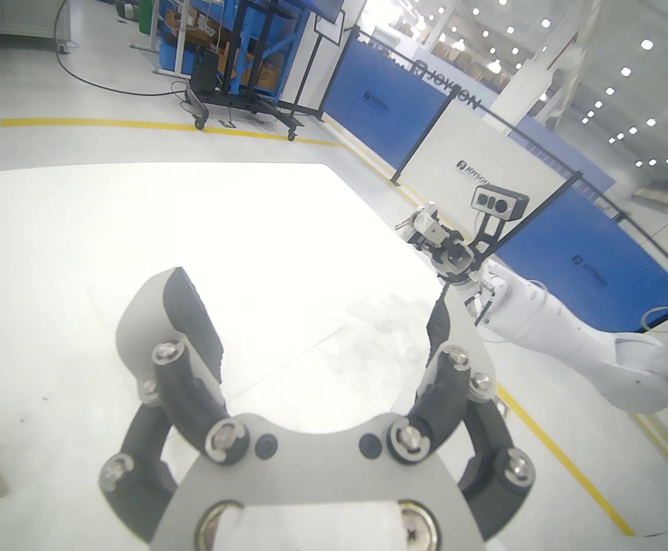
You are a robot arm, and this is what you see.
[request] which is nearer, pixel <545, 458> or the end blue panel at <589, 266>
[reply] pixel <545, 458>
